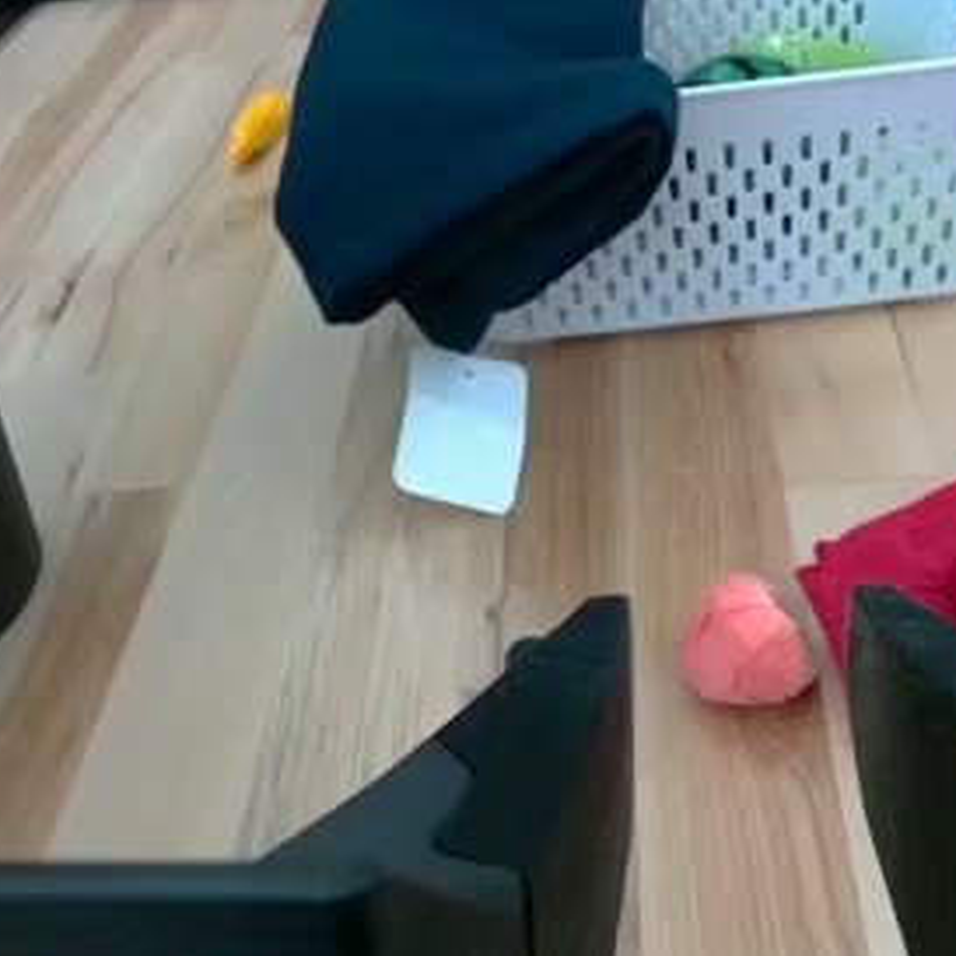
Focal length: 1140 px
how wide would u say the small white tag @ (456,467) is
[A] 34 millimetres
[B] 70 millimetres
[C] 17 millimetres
A
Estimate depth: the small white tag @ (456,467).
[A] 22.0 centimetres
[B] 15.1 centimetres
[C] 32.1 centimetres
C
